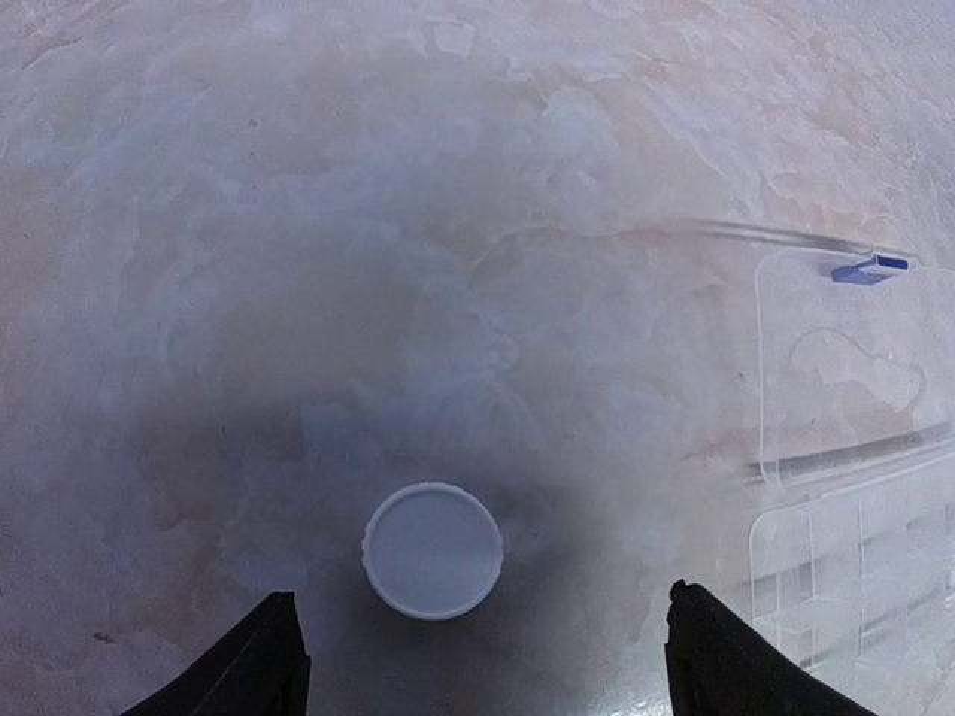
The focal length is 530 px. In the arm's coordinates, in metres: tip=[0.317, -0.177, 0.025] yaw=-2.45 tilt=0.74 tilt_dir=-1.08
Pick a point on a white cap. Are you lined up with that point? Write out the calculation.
White cap: pixel (433, 545)
Spot straight below the gripper: (478, 611)
Error right in the picture ≈ -0.010 m
Error up in the picture ≈ 0.015 m
Picture right, in the arm's axes = (cos(yaw), sin(yaw)) = (cos(-2.45), sin(-2.45)) = (-0.770, -0.638)
Picture up, in the arm's axes = (-sin(yaw), cos(yaw)) = (0.638, -0.770)
Move = error right × picture right + error up × picture up = -0.010 × (-0.770, -0.638) + 0.015 × (0.638, -0.770) = (0.017, -0.005) m
Goal = tip + move = (0.317, -0.177) + (0.017, -0.005) = (0.334, -0.182) m
Length of the move = √(0.017² + (-0.005)²) = 0.018 m
Lined up (within 0.02 m)? 0.018 < 0.02, so yes
